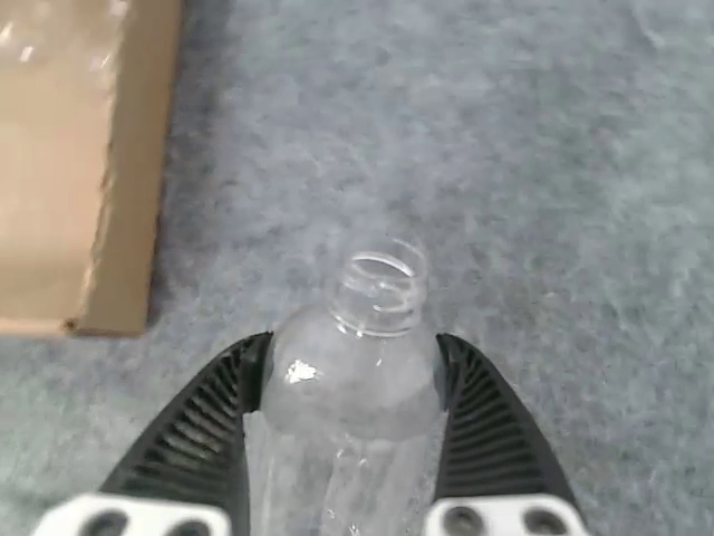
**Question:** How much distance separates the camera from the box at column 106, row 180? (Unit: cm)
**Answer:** 16.2cm

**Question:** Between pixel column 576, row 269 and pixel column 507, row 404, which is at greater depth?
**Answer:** pixel column 576, row 269

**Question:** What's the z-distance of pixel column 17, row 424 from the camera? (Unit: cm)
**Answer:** 19.0cm

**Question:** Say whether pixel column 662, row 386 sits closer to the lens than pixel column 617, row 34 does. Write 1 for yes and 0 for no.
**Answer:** 1

